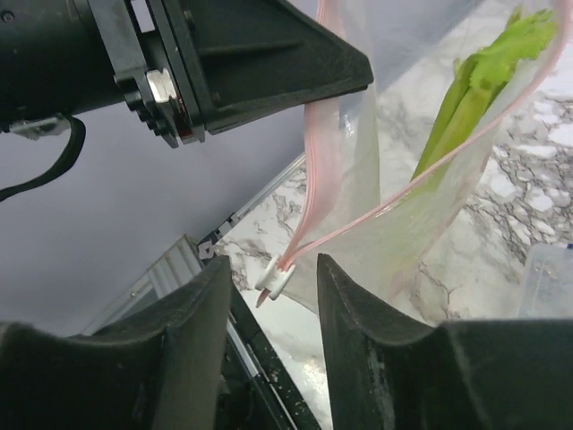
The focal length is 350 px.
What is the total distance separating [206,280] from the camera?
0.112 metres

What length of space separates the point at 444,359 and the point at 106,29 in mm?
121

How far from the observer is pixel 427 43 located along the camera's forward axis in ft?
1.930

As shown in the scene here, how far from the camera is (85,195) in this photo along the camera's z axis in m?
0.484

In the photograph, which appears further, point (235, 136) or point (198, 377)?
point (235, 136)

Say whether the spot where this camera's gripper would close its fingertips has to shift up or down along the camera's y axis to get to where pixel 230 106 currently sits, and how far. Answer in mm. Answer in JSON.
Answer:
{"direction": "up", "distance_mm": 60}

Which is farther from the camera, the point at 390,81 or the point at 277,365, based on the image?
the point at 390,81

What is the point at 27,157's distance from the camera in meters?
0.417

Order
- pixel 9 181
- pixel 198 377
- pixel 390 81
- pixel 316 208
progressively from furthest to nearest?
1. pixel 390 81
2. pixel 9 181
3. pixel 316 208
4. pixel 198 377

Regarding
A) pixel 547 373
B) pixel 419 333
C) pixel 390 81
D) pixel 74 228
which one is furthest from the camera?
pixel 390 81

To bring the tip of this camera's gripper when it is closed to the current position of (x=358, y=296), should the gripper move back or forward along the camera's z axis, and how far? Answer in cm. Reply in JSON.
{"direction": "back", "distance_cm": 5.1}

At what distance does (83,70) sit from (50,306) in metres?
0.582

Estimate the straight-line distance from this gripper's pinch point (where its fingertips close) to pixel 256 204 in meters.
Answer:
0.459

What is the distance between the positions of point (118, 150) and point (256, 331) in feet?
1.010

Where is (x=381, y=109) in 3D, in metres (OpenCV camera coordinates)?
(0.149, -0.172, 0.562)

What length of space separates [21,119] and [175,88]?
5.9 cm

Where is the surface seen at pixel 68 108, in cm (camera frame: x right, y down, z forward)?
(-8.3, -4.1, 13.0)

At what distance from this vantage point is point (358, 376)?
69 mm

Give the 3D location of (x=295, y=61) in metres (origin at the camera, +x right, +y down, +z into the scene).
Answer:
(0.003, -0.064, 0.144)

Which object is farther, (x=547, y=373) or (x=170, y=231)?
(x=170, y=231)

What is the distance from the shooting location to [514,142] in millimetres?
444

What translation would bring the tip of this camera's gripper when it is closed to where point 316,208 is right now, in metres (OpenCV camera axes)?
(0.019, -0.024, 0.022)

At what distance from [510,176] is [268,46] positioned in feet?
1.325

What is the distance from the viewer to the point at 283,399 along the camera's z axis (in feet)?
1.390

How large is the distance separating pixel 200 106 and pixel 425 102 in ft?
1.624

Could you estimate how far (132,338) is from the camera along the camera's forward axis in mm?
69

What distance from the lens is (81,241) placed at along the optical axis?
0.524 metres
